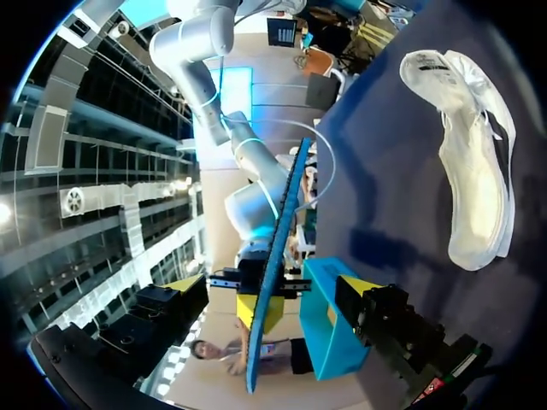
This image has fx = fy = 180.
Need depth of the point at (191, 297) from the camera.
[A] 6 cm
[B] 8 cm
B
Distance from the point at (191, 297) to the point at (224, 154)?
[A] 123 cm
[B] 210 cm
B
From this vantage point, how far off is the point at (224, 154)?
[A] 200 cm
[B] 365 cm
A
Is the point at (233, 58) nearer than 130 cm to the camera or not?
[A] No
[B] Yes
A
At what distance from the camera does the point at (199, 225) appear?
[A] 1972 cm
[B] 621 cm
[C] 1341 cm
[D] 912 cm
B
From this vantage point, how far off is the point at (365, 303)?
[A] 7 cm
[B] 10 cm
A
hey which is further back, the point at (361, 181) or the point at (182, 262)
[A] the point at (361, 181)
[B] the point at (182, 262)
B
